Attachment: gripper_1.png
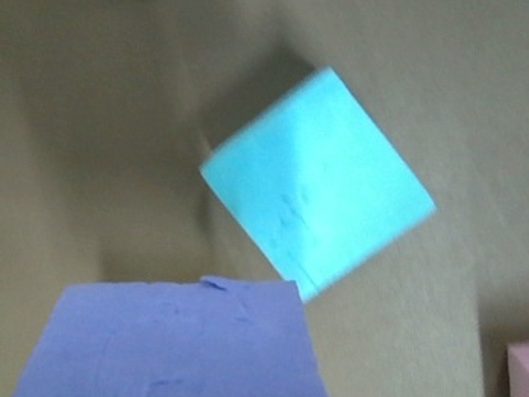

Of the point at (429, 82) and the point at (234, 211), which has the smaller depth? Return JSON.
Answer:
{"estimate": "point at (234, 211)"}
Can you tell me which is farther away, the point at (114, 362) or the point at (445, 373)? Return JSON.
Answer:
{"estimate": "point at (445, 373)"}
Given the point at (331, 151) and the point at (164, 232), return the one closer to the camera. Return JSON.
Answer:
{"estimate": "point at (331, 151)"}
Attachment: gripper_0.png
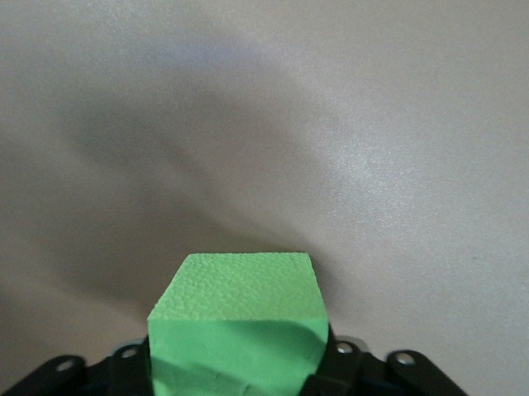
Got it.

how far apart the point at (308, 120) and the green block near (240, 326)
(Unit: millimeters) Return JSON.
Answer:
{"estimate_mm": 94}
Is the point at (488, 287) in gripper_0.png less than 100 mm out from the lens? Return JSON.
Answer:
{"estimate": false}
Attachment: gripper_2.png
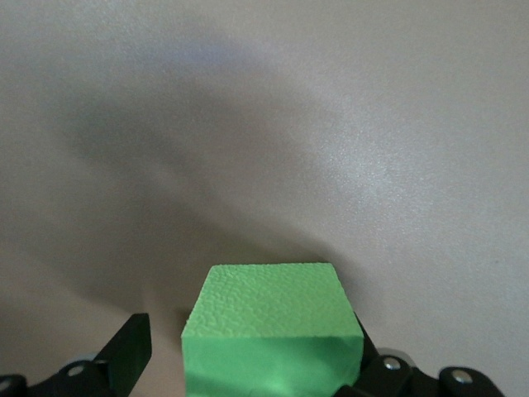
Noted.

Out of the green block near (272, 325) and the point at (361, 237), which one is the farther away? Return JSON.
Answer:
{"estimate": "point at (361, 237)"}
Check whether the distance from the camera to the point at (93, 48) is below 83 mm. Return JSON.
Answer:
{"estimate": false}
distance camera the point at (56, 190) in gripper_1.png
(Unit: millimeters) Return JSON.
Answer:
{"estimate_mm": 269}
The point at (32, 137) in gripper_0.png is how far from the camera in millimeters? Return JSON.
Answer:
{"estimate_mm": 152}
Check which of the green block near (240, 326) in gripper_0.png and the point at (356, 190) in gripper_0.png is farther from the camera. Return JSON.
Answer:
{"estimate": "point at (356, 190) in gripper_0.png"}
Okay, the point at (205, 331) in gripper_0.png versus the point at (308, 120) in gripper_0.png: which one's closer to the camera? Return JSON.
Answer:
{"estimate": "point at (205, 331) in gripper_0.png"}
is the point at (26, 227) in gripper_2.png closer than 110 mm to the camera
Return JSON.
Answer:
{"estimate": false}
